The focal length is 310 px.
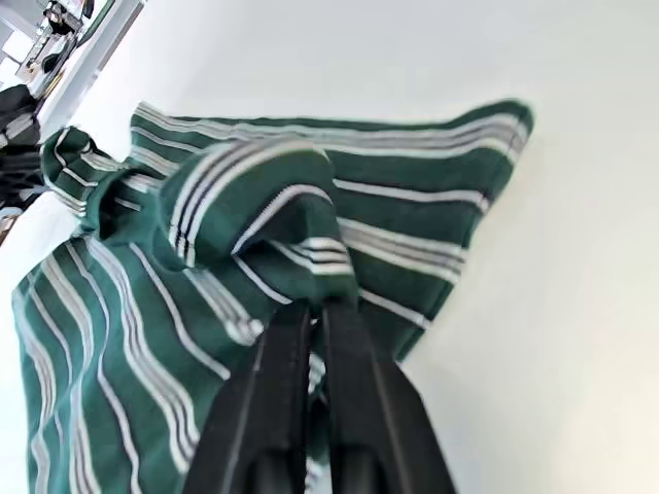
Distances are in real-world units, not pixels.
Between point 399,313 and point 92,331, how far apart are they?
0.19 meters

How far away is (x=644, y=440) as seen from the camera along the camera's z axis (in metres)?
0.07

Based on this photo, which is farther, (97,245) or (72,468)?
(97,245)

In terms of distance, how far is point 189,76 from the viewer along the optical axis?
31.5cm

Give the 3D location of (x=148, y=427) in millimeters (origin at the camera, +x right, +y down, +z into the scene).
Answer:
(-76, 67, 132)

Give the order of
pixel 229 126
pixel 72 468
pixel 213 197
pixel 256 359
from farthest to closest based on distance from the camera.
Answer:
pixel 229 126
pixel 72 468
pixel 213 197
pixel 256 359

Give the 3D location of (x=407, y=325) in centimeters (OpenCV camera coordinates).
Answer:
(2.5, 1.8, 9.9)

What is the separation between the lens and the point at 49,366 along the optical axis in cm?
20.0

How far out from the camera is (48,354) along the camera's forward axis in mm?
205

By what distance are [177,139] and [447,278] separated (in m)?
0.23

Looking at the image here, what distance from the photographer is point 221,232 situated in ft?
0.34

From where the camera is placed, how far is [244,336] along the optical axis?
0.388ft

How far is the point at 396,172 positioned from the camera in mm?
123

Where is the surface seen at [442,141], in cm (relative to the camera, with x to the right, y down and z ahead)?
(4.4, -4.9, 12.2)

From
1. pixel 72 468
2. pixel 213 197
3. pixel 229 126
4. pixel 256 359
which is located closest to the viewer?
pixel 256 359

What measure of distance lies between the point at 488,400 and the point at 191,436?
107mm

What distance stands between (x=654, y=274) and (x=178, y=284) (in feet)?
0.57

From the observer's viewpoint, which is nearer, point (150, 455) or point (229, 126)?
point (150, 455)

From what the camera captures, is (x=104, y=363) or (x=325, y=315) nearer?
(x=325, y=315)

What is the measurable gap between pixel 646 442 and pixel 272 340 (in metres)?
0.09

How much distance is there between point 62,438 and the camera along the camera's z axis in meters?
0.16

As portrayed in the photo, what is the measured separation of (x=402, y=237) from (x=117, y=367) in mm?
148

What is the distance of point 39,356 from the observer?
209 millimetres
